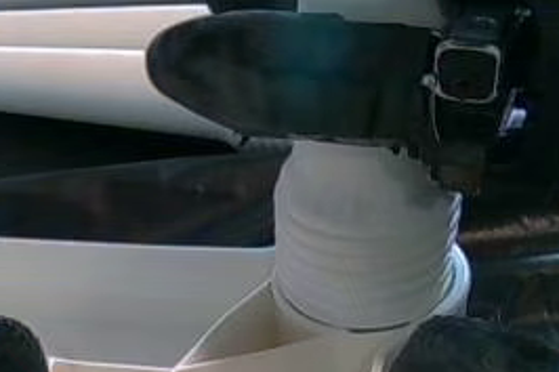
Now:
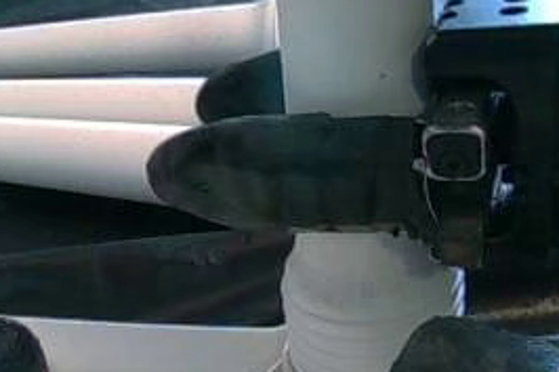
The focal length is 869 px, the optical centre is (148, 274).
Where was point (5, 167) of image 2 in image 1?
[8, 95]
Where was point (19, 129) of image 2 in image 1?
[22, 56]
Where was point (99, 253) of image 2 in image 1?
[99, 176]
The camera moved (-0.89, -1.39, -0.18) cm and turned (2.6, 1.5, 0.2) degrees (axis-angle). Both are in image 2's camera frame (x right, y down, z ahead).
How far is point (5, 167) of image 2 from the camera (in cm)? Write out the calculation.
Match in image 1: (8, 95)
Lens distortion: small
Corrected for the turn = (8, 95) rotated by (-2.6, -1.5, -0.2) degrees = (-15, 136)
Disparity in y = 136 − 167 = -31 px
Pixels from centre = 136 − 274 = -138 px
Depth = (focal length × move down − pixels from centre × move ahead) ÷ disparity = (869 × (-1.39) − (-138) × (-0.18)) ÷ (-31) = (-1207.91 − 24.84) ÷ (-31) = -1232.75 ÷ (-31) = 39.8 cm
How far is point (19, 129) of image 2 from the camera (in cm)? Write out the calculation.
Match in image 1: (22, 56)
Lens distortion: small
Corrected for the turn = (22, 56) rotated by (-2.6, -1.5, -0.2) degrees = (-1, 97)
Disparity in y = 97 − 129 = -32 px
Pixels from centre = 97 − 274 = -177 px
Depth = (focal length × move down − pixels from centre × move ahead) ÷ disparity = (869 × (-1.39) − (-177) × (-0.18)) ÷ (-32) = (-1207.91 − 31.86) ÷ (-32) = -1239.77 ÷ (-32) = 38.7 cm
